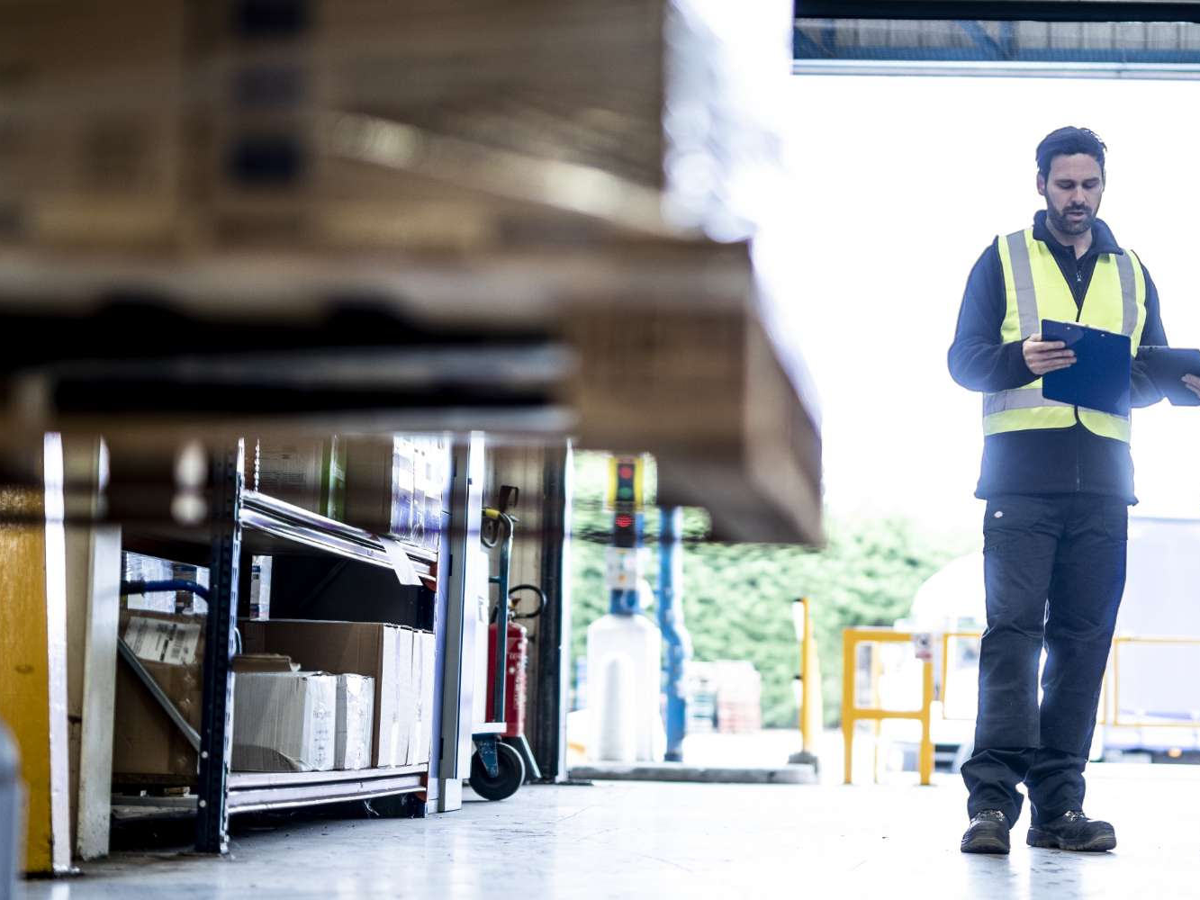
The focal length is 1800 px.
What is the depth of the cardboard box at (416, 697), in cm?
510.9
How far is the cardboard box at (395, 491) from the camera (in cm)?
469.5
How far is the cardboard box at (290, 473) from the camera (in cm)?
456.2
